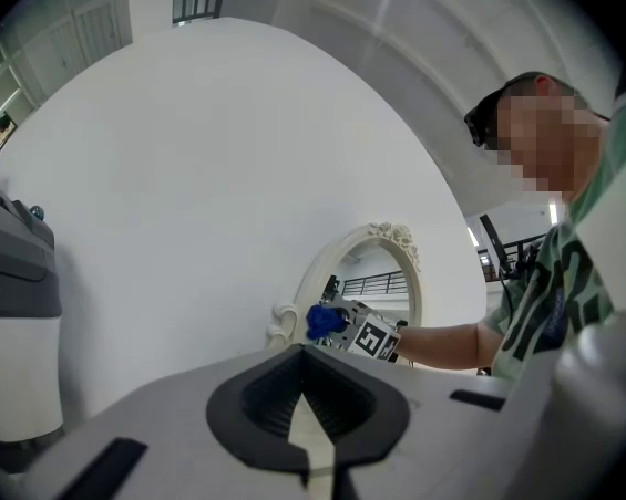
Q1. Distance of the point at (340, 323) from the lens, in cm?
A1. Its depth is about 38.6 cm.

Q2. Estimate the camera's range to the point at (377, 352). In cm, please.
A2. It's 27.0 cm away.

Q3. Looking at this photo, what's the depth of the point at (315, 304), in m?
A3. I'd estimate 0.408 m.

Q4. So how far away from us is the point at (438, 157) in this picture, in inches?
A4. It's 148.8 in away.

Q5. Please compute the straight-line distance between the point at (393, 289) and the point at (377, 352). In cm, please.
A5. I'd say 42.9 cm.

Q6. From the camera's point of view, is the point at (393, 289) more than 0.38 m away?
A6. yes

